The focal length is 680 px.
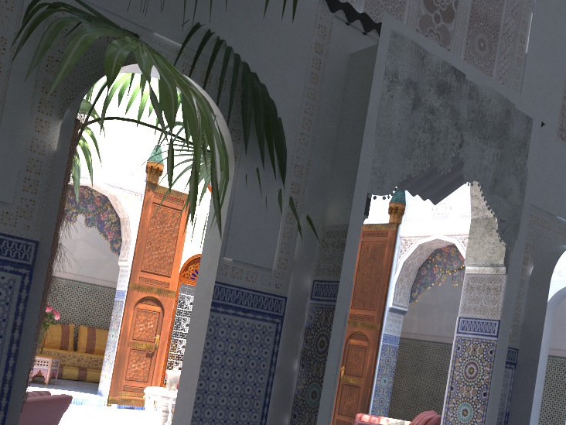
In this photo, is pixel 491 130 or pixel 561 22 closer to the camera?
pixel 491 130

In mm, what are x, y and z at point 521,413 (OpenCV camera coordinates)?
(1444, 1202, 3942)

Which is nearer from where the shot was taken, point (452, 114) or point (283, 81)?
point (283, 81)

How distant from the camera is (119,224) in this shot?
7.81 m

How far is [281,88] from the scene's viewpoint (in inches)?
122

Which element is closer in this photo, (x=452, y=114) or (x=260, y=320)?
(x=260, y=320)

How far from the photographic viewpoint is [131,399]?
734 cm

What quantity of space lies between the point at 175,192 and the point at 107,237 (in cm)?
92

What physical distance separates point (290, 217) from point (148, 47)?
3.28 ft

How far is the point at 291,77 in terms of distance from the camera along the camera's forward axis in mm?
3138

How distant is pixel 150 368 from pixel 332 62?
5.16 metres

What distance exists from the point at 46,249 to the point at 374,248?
5.66 m

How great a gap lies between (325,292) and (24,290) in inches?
51.1

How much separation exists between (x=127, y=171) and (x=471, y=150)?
493cm

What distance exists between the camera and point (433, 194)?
4.65m

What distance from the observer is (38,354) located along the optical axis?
7.76 metres

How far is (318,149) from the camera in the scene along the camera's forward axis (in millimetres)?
3231

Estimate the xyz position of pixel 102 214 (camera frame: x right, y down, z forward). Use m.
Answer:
(-2.02, 0.04, 7.69)

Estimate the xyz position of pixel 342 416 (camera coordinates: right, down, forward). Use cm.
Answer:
(67, 228, 737)

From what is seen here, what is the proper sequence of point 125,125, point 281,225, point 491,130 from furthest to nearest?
point 125,125 > point 491,130 > point 281,225

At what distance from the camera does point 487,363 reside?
11.6ft

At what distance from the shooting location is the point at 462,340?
12.1 feet

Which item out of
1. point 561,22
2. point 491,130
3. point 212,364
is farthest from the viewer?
point 561,22
